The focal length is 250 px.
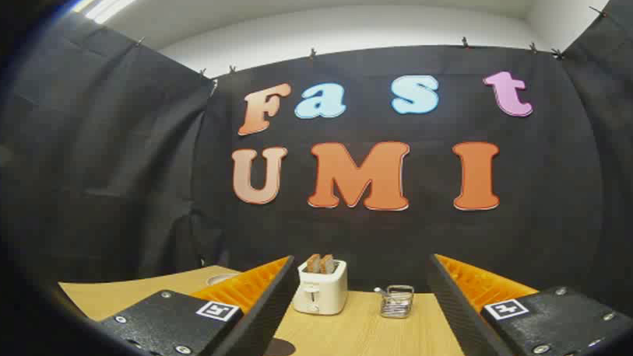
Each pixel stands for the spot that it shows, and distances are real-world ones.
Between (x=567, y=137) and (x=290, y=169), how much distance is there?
1.176 metres

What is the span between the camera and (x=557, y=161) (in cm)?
64.3

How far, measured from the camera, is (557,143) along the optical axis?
0.649 metres

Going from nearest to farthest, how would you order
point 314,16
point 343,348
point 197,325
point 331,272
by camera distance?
point 197,325 → point 343,348 → point 331,272 → point 314,16

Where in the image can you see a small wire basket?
[397, 301]

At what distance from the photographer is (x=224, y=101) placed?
126.7cm

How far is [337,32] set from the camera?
4.595 feet

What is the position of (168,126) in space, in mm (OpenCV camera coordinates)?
(-737, -277, 1079)

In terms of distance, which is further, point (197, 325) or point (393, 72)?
point (393, 72)

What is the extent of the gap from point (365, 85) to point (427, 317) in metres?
0.997

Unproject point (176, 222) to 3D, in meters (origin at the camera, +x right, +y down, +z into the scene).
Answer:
(-0.673, 0.242, 1.066)

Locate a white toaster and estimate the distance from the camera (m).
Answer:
(320,286), 0.591 m

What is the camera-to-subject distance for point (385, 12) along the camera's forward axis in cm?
140.5

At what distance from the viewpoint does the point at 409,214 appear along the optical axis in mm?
849

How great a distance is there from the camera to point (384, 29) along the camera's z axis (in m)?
1.373

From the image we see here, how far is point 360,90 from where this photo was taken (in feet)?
3.251

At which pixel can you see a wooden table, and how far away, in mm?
[358, 347], 439 mm

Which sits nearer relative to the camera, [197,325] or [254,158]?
[197,325]

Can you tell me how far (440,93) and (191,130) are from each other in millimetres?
1211

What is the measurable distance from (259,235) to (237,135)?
1.807ft
